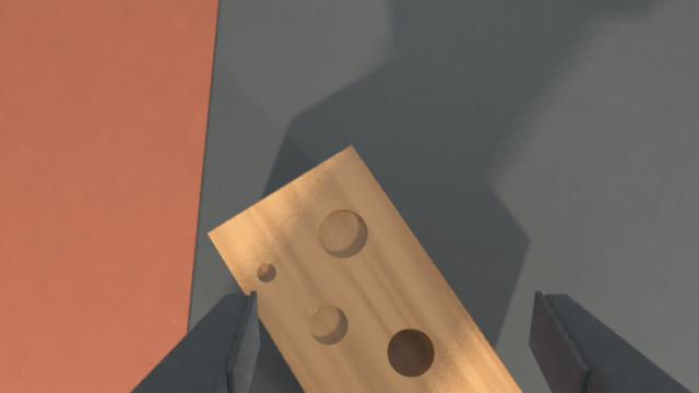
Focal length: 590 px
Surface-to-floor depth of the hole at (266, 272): 3 millimetres
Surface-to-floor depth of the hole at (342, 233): 3 millimetres
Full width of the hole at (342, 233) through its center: 18 millimetres
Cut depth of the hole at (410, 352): 15 millimetres
